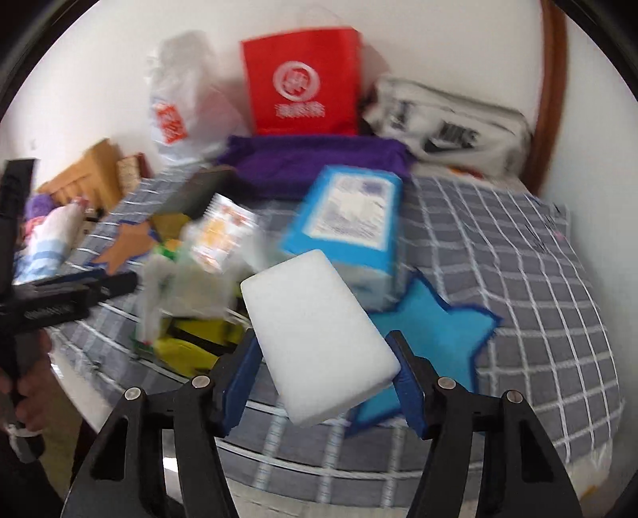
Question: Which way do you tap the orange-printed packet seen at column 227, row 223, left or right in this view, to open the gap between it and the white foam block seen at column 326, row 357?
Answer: left

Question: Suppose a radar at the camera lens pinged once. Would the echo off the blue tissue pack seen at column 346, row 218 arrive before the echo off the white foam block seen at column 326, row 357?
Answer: no

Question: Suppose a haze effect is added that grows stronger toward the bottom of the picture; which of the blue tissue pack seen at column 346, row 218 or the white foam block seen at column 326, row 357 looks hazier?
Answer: the white foam block

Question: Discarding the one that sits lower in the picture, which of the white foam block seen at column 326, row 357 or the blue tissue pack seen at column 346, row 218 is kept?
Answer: the blue tissue pack

